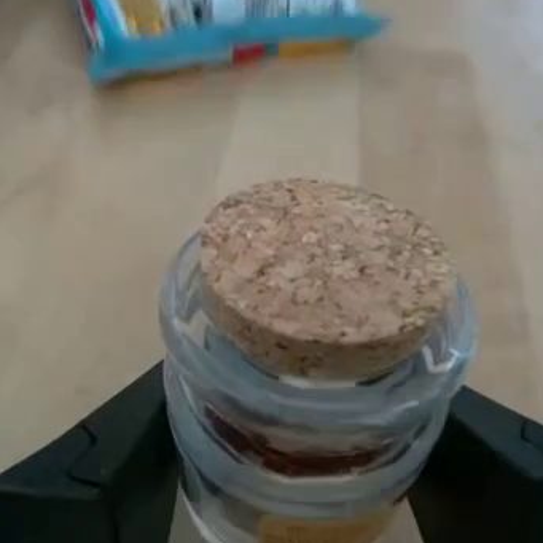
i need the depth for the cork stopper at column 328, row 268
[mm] 59
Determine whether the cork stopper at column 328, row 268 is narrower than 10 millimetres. No.
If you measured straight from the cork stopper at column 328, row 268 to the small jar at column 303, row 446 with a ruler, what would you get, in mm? 21
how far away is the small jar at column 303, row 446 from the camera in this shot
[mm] 59
